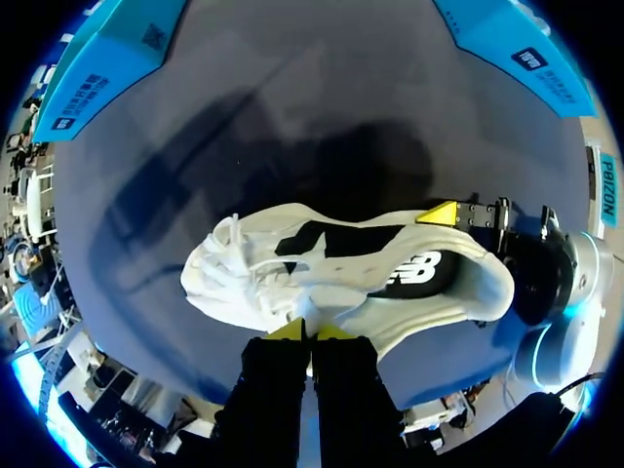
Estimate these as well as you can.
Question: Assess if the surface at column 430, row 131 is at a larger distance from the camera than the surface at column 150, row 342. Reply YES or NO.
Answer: NO

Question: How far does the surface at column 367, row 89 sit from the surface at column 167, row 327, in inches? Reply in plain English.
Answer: Taking depth into account, the surface at column 167, row 327 and the surface at column 367, row 89 are 17.0 in apart.

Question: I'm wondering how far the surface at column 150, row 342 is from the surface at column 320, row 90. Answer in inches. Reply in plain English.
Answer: The straight-line distance between the surface at column 320, row 90 and the surface at column 150, row 342 is 19.6 in.

